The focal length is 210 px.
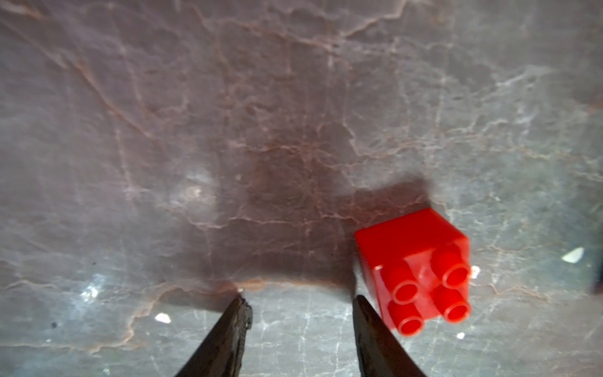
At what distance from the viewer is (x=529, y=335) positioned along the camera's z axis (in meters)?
0.120

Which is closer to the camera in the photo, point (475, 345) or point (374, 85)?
point (374, 85)

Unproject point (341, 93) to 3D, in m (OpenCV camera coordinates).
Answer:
(0.013, -0.027, 0.065)

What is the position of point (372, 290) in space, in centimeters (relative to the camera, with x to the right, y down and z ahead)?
(2.7, 3.5, 7.8)

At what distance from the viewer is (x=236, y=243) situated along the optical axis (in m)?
0.083

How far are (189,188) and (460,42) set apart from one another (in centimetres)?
9.4

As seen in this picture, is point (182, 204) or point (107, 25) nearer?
point (107, 25)

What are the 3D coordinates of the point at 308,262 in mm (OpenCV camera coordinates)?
(4, 29, 89)

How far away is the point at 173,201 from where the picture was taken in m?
0.074

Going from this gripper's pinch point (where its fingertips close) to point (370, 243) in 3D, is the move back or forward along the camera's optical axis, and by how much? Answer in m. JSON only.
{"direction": "back", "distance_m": 0.018}

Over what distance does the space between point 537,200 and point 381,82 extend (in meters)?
0.081

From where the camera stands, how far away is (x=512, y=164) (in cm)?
7.8

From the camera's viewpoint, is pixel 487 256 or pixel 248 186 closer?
pixel 248 186

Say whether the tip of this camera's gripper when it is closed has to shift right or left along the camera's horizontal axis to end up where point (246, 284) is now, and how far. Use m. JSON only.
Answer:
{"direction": "left", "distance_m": 0.023}

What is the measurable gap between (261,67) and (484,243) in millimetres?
111

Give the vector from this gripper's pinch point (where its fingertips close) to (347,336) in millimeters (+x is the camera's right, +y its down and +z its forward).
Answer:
(24, 21, 14)

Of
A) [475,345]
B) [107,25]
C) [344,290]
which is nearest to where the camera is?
[107,25]

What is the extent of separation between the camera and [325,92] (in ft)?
0.212

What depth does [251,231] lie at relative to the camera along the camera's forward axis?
81 millimetres

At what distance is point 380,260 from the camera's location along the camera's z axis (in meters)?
0.070

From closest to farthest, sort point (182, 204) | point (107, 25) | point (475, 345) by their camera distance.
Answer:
point (107, 25) < point (182, 204) < point (475, 345)

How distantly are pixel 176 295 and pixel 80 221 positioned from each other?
0.044 metres

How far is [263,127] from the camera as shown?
2.65 inches

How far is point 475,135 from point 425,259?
44 mm

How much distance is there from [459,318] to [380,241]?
36 mm

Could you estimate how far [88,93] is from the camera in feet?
0.198

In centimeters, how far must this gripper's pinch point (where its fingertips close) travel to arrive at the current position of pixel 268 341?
2.9
